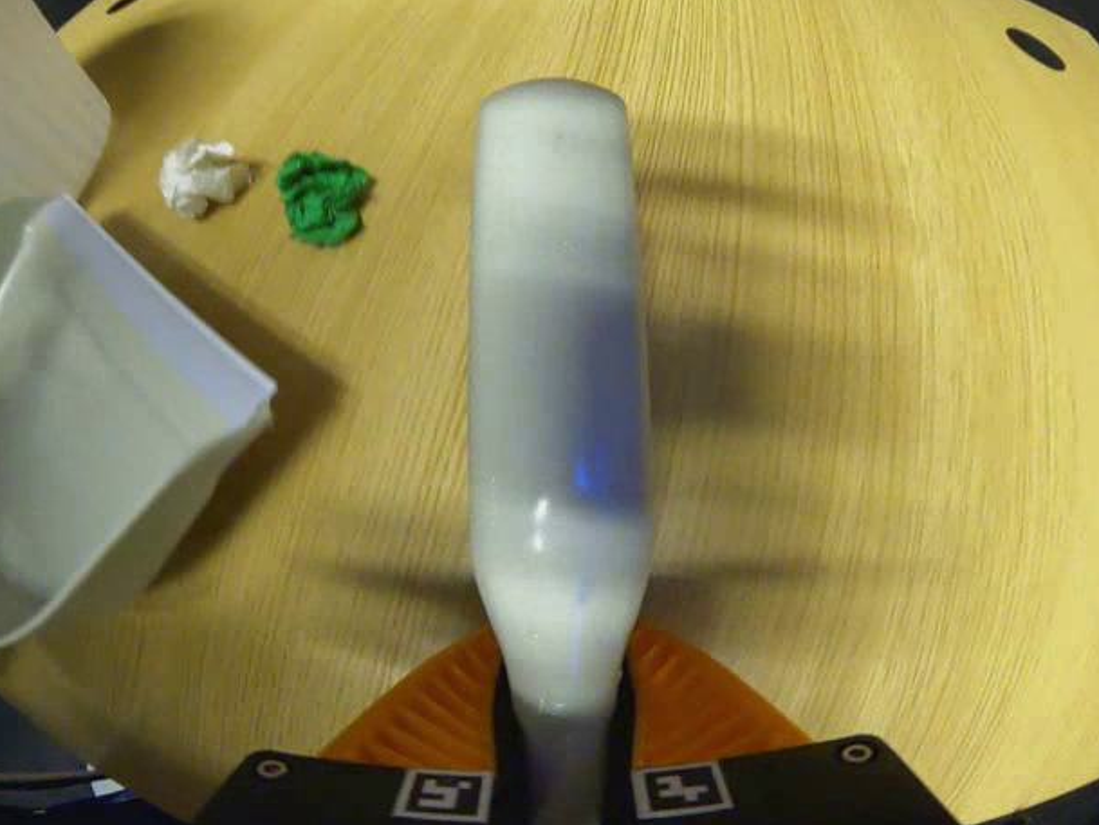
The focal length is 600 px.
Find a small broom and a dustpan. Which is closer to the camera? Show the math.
Small broom: pixel (554, 356), depth ≈ 10.1 cm
Dustpan: pixel (49, 428), depth ≈ 19.7 cm
Compare the depths: 10.1 < 19.7
Closer: small broom
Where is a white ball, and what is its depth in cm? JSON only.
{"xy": [204, 179], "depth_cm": 20.0}
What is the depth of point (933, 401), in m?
0.162
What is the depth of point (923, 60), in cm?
20.8
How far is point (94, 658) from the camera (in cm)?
16.9
